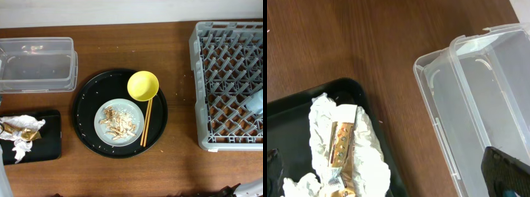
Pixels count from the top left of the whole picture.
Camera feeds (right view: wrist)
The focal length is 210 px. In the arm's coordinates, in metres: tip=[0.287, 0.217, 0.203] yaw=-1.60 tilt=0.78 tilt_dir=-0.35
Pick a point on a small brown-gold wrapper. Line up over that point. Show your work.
Small brown-gold wrapper: pixel (340, 146)
Spot straight below the gripper: (340, 149)
Offset right in the image ≈ 0.001 m
Offset up in the image ≈ 0.004 m
Image right, in the arm's axes = (cos(yaw), sin(yaw)) = (cos(-1.60), sin(-1.60)) = (-0.029, -1.000)
Image up, in the arm's axes = (-sin(yaw), cos(yaw)) = (1.000, -0.029)
Move = offset right × image right + offset up × image up = 0.001 × (-0.029, -1.000) + 0.004 × (1.000, -0.029) = (0.004, -0.001) m
New position = tip + move = (0.287, 0.217) + (0.004, -0.001) = (0.291, 0.216) m
Distance to move = √(0.004² + (-0.001)²) = 0.004 m
Lined up before moving (within 0.02 m)? 0.004 < 0.02, so yes
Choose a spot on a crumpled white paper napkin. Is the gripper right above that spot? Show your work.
Crumpled white paper napkin: pixel (368, 156)
Spot straight below the gripper: (340, 149)
Offset right in the image ≈ 0.039 m
Offset up in the image ≈ -0.009 m
Image right, in the arm's axes = (cos(yaw), sin(yaw)) = (cos(-1.60), sin(-1.60)) = (-0.029, -1.000)
Image up, in the arm's axes = (-sin(yaw), cos(yaw)) = (1.000, -0.029)
Move = offset right × image right + offset up × image up = 0.039 × (-0.029, -1.000) + (-0.009) × (1.000, -0.029) = (-0.010, -0.039) m
New position = tip + move = (0.287, 0.217) + (-0.010, -0.039) = (0.277, 0.178) m
Distance to move = √((-0.010)² + (-0.039)²) = 0.040 m
Lined up (within 0.02 m)? 0.040 ≥ 0.02, so no
